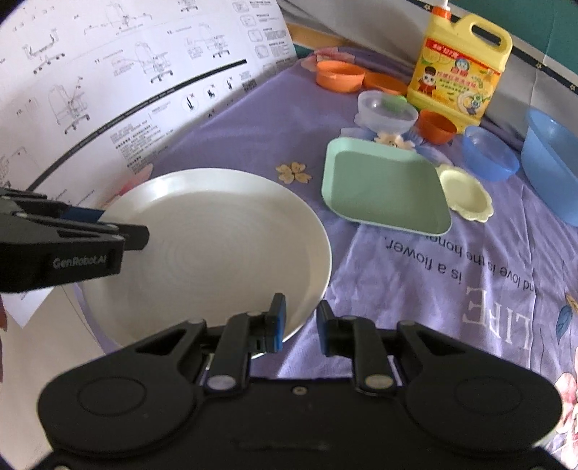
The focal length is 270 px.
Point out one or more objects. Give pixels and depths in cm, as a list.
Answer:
- paper sheet (108,90): 25.9 cm
- green tray (383,184): 28.8 cm

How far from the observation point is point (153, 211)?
0.618 ft

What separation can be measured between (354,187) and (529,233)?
0.878 feet

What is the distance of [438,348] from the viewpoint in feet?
0.229

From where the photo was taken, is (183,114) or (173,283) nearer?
(173,283)

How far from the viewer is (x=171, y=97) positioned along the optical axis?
1.095 feet

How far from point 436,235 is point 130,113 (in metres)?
0.415

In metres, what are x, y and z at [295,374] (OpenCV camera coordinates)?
(-0.002, 0.092, 0.166)

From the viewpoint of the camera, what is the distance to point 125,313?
0.444 feet

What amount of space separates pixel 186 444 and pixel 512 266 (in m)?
0.331

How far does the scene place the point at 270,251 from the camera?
18.5cm

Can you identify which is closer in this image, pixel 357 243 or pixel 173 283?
pixel 173 283

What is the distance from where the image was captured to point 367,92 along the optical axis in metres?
0.351

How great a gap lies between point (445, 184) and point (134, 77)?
45.7 centimetres

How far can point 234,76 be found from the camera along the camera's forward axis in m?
0.422

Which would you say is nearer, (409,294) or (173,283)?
(173,283)

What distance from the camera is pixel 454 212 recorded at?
10.84 inches

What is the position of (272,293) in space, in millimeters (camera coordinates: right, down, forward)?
(-17, 34, 164)
